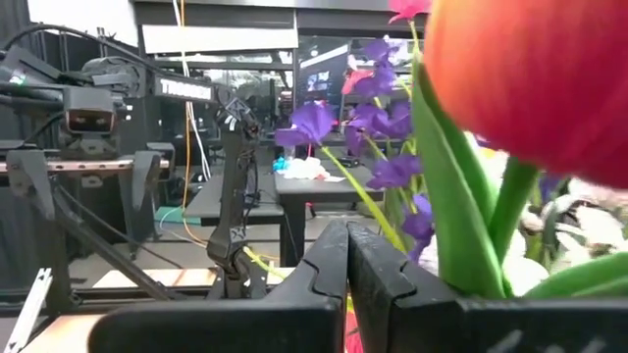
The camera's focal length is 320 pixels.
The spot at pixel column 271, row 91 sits 3.65 m from the camera.
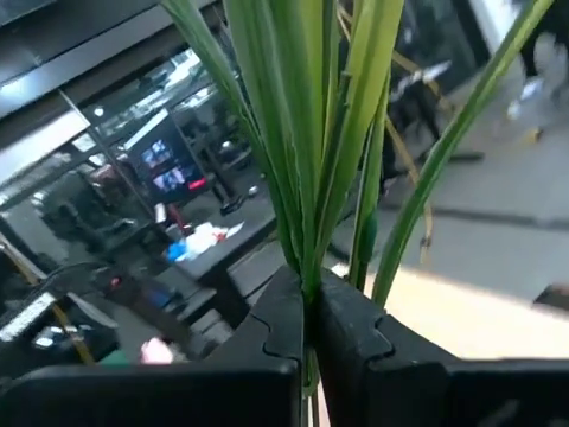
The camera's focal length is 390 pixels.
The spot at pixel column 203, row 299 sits 1.31 m from the camera.
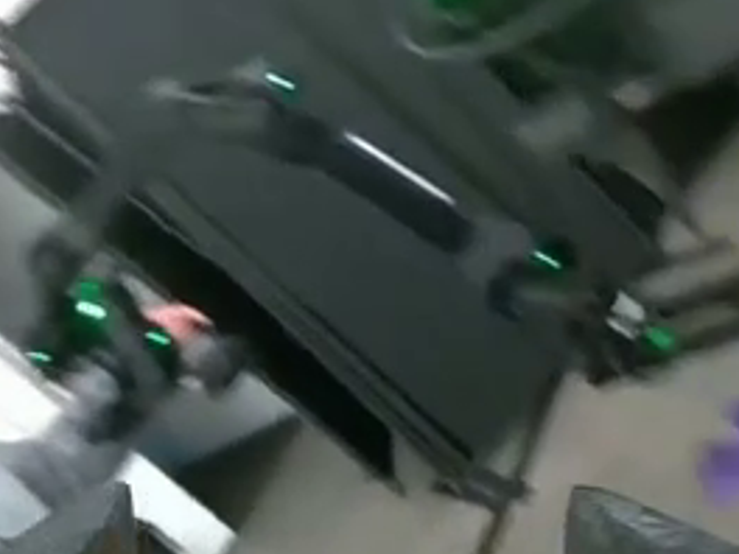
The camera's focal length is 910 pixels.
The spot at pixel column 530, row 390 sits 2.73 m from the camera.
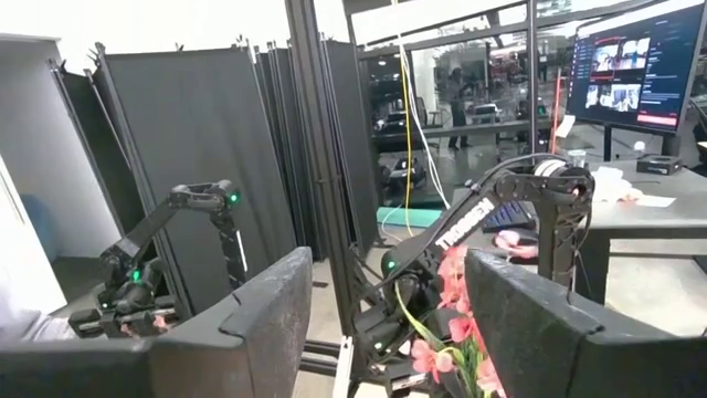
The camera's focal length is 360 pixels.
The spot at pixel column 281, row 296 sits 0.07 m from the camera.
